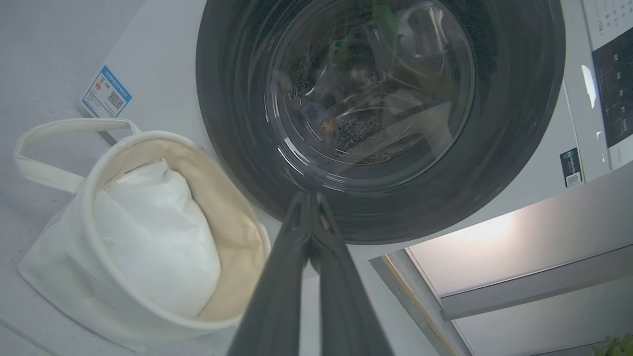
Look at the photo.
How much distance separates the camera from the spot at pixel (536, 86)? Tell me briefly.
Answer:
The spot at pixel (536, 86) is at a depth of 292mm.
how about the spot at pixel (584, 82), is it farther than 500mm from the camera
Write 1 for yes and 0 for no.
Answer:
0
distance camera the spot at pixel (541, 187)
Tell me briefly.
Answer:
The spot at pixel (541, 187) lies at roughly 381mm from the camera.
Find the depth of the spot at pixel (426, 322). Tell me briefly.
Answer:
The spot at pixel (426, 322) has a depth from the camera of 1574mm.
